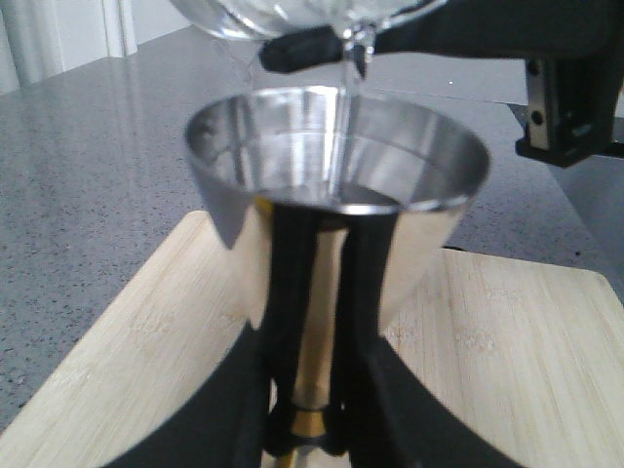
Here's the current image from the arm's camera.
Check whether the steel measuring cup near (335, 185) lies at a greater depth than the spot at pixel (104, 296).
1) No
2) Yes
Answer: 1) No
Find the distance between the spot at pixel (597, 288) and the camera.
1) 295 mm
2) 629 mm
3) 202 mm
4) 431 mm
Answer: 1) 295 mm
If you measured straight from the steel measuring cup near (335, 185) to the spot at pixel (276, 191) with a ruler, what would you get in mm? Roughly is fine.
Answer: 12 mm.
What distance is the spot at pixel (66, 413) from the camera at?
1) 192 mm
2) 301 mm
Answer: 1) 192 mm
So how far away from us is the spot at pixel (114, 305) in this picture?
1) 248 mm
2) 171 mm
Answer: 1) 248 mm
